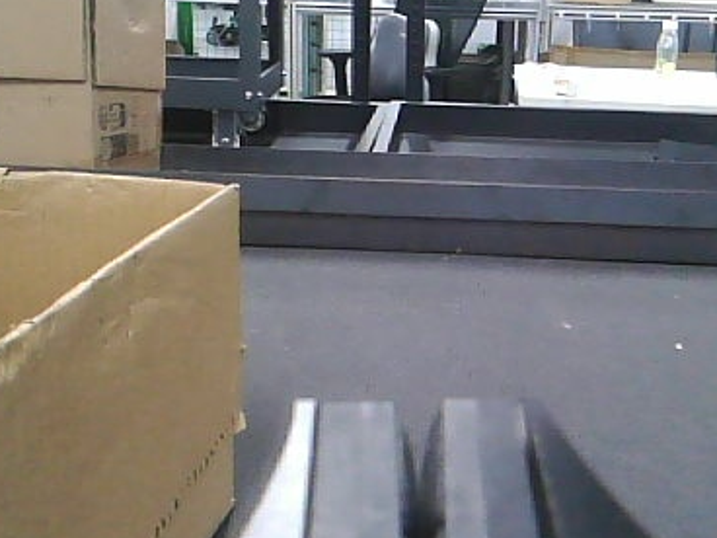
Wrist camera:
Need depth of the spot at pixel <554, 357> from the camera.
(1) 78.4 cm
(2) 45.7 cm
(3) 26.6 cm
(1) 78.4 cm
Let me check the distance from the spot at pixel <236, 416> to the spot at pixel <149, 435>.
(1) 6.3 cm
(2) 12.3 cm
(2) 12.3 cm
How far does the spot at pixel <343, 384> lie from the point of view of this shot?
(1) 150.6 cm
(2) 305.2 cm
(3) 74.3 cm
(3) 74.3 cm
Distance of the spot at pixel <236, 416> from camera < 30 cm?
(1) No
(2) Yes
(1) No
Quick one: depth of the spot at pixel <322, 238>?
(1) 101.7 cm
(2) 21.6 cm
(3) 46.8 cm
(1) 101.7 cm
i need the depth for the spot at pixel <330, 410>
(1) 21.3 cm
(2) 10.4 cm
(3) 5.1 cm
(2) 10.4 cm
